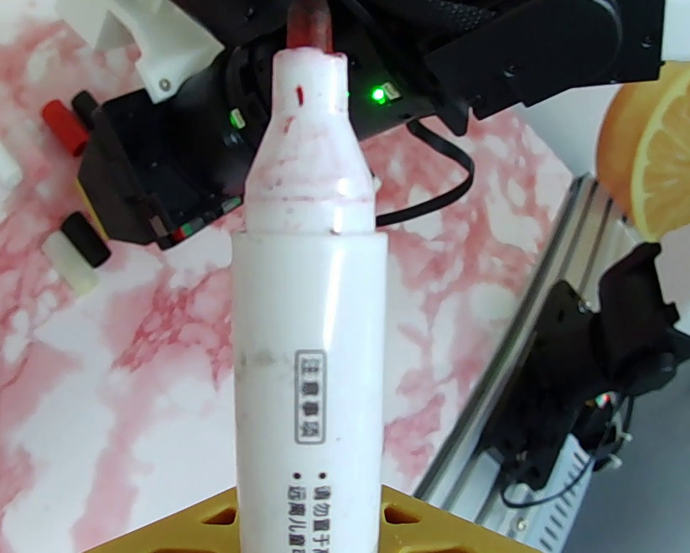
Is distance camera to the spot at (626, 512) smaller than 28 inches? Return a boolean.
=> True
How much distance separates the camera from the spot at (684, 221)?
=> About 23.9 inches.
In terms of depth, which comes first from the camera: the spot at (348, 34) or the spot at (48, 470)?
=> The spot at (348, 34).
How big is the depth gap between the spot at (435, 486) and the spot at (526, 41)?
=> About 8.2 inches.
